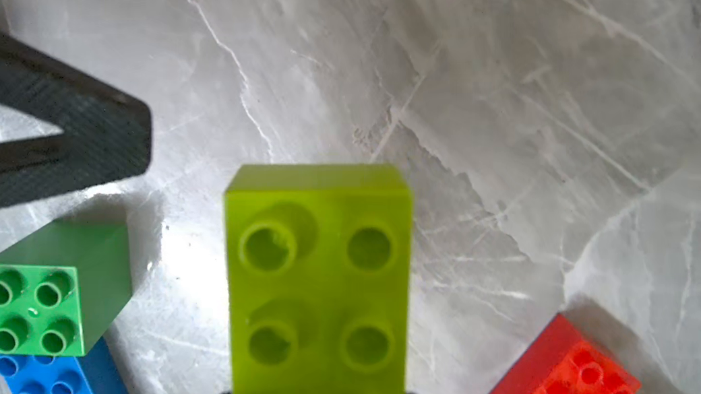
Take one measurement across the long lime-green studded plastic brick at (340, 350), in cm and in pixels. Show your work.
Actual size ≈ 3.0 cm
Edges: (231, 350), (405, 350)
Size in pixels = 405 - 231 = 174 px
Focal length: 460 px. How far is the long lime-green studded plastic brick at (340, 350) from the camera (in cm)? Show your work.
Depth = focal length * actual size / size in pixels = 460 * 3.0 / 174 = 7.9 cm
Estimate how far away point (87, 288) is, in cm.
15.7
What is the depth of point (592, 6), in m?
0.167
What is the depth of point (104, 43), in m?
0.172
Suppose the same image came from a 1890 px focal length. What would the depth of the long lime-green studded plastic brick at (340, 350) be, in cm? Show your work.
Depth = focal length * actual size / size in pixels = 1890 * 3.0 / 174 = 32.6 cm
